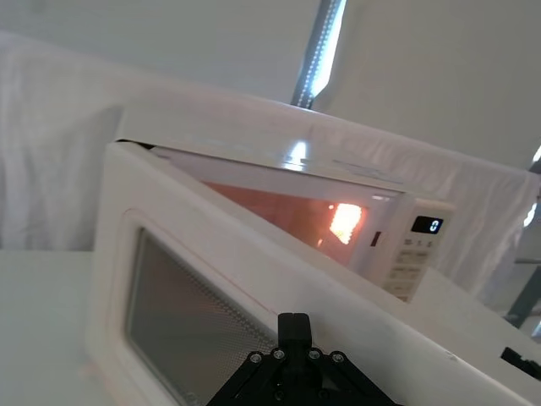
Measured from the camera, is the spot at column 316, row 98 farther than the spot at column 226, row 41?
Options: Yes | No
Yes
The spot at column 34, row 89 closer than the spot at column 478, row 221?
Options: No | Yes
Yes
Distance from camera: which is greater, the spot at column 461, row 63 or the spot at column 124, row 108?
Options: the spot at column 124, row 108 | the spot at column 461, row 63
the spot at column 461, row 63
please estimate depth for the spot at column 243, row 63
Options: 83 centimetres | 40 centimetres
83 centimetres
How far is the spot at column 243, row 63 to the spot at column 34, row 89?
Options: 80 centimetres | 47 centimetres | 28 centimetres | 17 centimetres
47 centimetres
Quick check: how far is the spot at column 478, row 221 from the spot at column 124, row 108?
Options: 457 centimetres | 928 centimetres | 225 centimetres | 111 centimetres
111 centimetres
